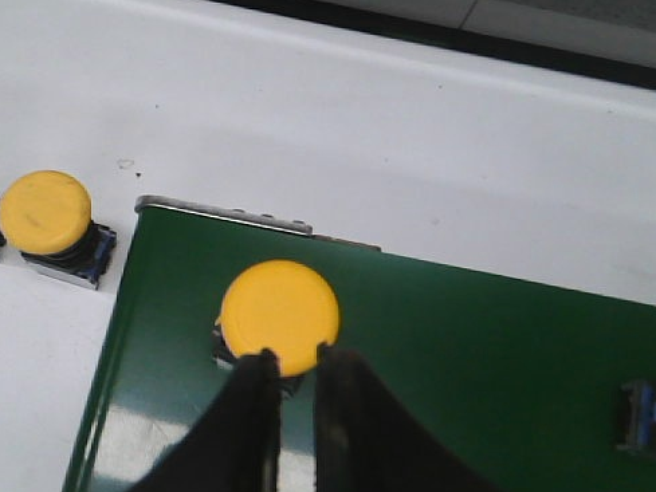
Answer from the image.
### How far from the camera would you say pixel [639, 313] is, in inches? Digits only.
12.1

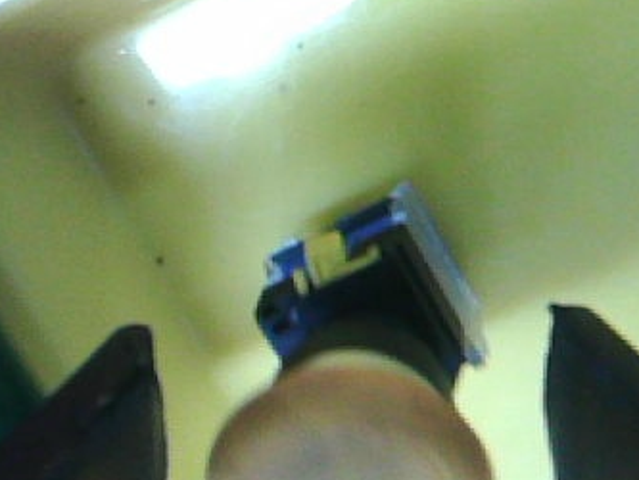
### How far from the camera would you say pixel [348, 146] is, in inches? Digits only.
7.4

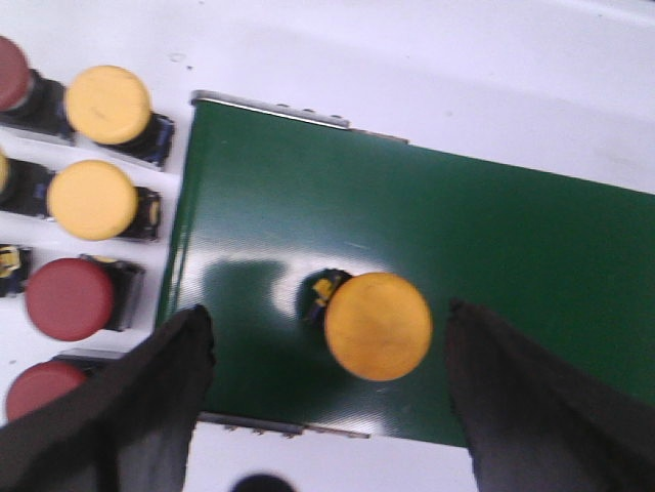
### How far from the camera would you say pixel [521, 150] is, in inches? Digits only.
13.6

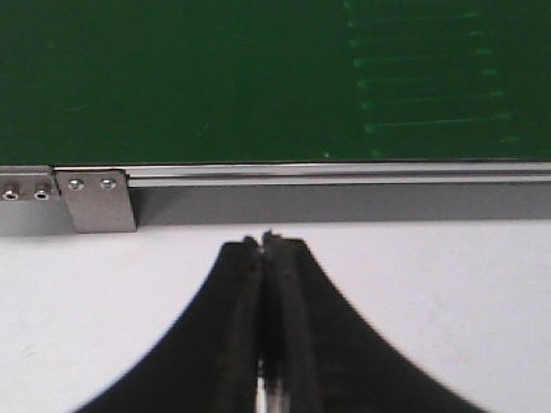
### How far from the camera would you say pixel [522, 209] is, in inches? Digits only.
16.0

